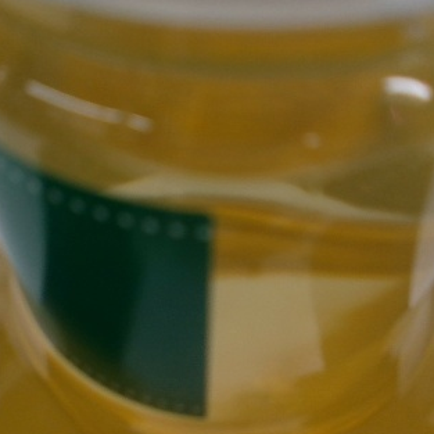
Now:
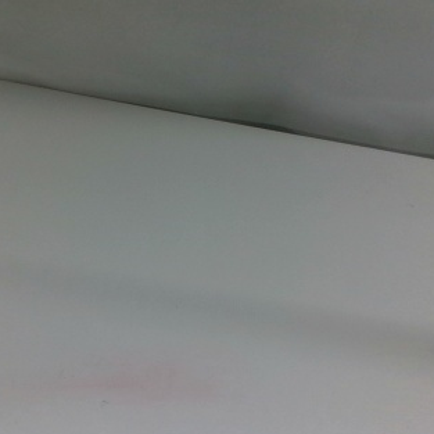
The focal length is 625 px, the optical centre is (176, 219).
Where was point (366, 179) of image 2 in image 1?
out of view
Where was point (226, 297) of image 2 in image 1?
out of view
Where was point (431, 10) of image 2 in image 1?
out of view
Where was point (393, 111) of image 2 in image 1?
out of view
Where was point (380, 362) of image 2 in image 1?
out of view
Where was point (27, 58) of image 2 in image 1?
out of view
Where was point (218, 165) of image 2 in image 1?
out of view
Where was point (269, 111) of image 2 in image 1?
out of view
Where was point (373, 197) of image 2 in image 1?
out of view
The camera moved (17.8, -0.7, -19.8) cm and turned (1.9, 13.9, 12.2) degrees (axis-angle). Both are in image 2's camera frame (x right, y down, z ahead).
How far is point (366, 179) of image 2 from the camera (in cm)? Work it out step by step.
Match in image 1: out of view, so can't triangulate
Depth ≈ 52.2 cm
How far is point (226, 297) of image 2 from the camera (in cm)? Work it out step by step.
Match in image 1: out of view, so can't triangulate
Depth ≈ 43.2 cm
